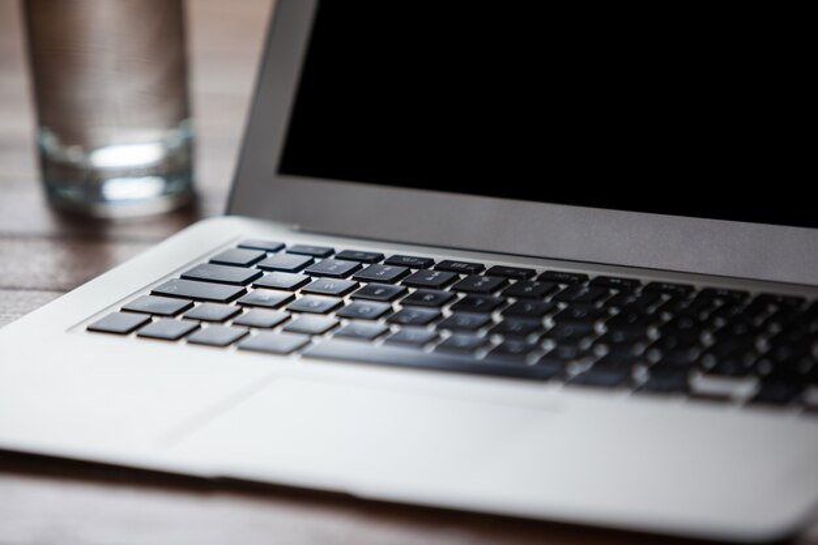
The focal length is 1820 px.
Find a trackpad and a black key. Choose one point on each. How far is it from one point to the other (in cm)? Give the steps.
Trackpad: at (359, 437), depth ≈ 58.5 cm
Black key: at (418, 360), depth ≈ 62.9 cm
Gap in the image plane ≈ 3.0 cm
Depth gap = 62.9 - 58.5 = 4.4 cm
Distance = sqrt(gap in the image plane^2 + depth gap^2) = sqrt(3.0^2 + 4.4^2) = 5.3 cm
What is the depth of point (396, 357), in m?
0.631
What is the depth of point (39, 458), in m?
0.604
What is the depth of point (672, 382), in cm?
59.3
